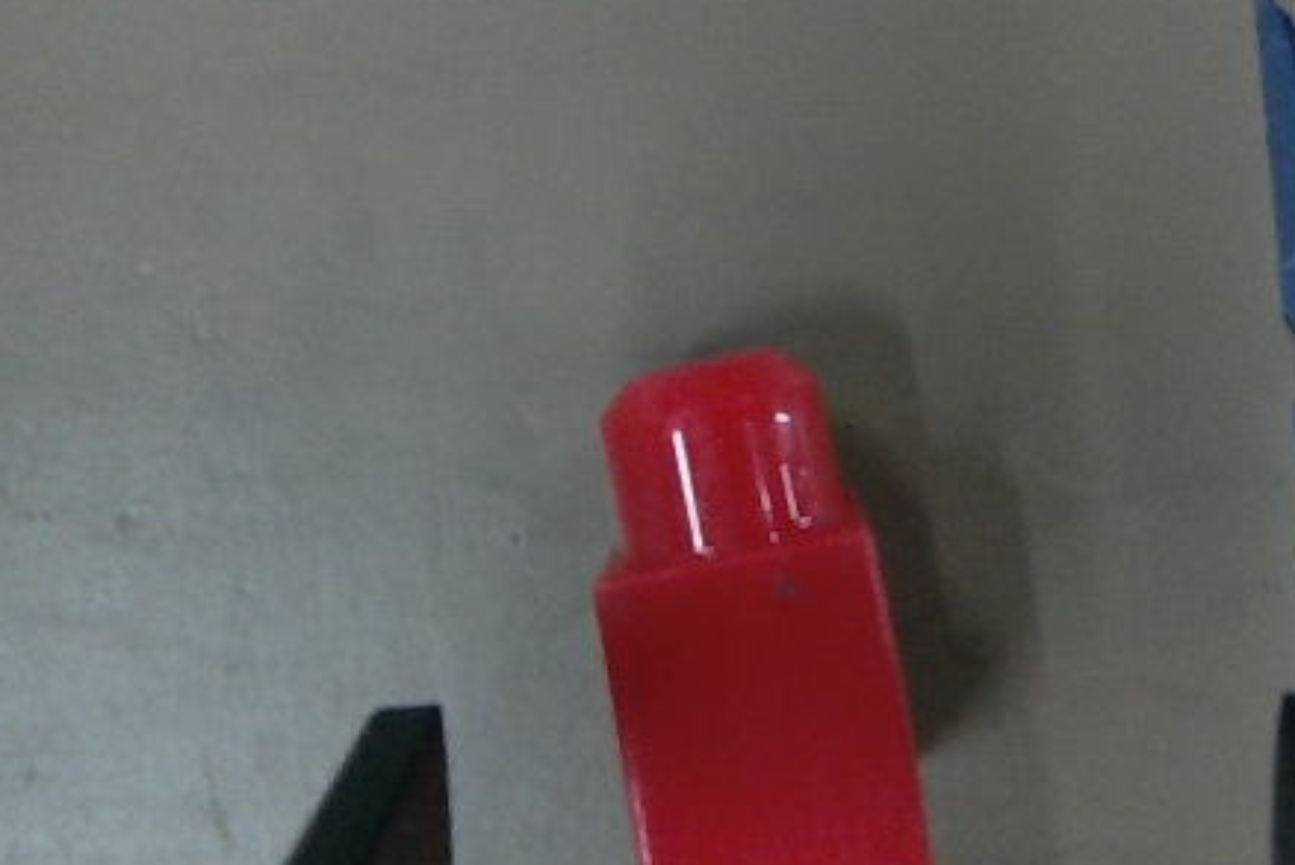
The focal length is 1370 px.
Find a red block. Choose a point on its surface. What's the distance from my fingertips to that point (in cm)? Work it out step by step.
Where the fingertips would meet: pixel (853, 733), depth ≈ 16.0 cm
Red block: pixel (756, 680), depth ≈ 14.5 cm
Ahead = object depth − fingertip depth = 14.5 − 16.0 = -1.5 cm
Right of the fingertips ≈ -1.1 cm
Down from the fingertips ≈ -1.1 cm
Total distance = √(ahead² + right² + down²) = √((-1.5)² + (-1.1)² + (-1.1)²) = 2.2 cm
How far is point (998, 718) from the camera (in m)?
0.176
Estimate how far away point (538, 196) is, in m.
0.180
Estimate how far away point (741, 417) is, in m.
0.154
